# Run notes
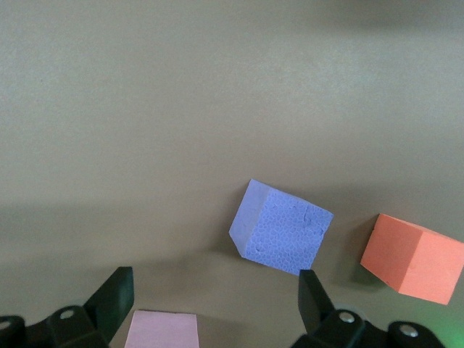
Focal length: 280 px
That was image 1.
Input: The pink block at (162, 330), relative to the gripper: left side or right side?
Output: left
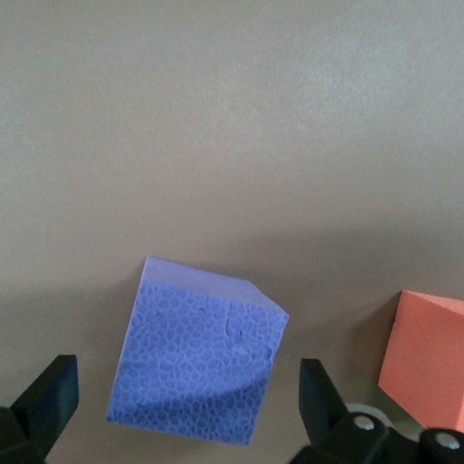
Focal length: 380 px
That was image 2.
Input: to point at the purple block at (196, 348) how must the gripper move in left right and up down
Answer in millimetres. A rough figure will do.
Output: 4 to the right, then 20 up
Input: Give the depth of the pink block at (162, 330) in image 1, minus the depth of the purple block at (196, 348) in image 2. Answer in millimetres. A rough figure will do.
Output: 107
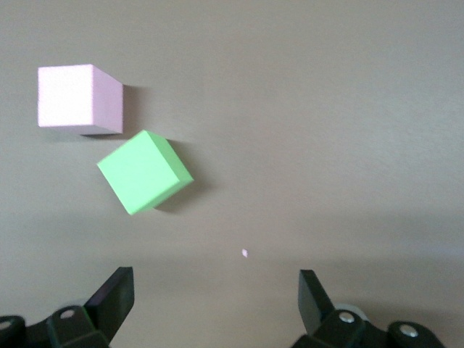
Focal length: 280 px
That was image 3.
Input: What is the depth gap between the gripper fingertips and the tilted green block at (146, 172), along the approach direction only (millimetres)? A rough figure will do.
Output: 112
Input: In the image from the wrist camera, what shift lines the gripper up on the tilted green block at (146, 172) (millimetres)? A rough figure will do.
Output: 75 to the left, then 57 up
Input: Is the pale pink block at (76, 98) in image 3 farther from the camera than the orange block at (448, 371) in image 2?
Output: Yes
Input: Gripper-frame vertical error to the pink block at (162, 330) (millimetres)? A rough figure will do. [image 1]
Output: 83 down
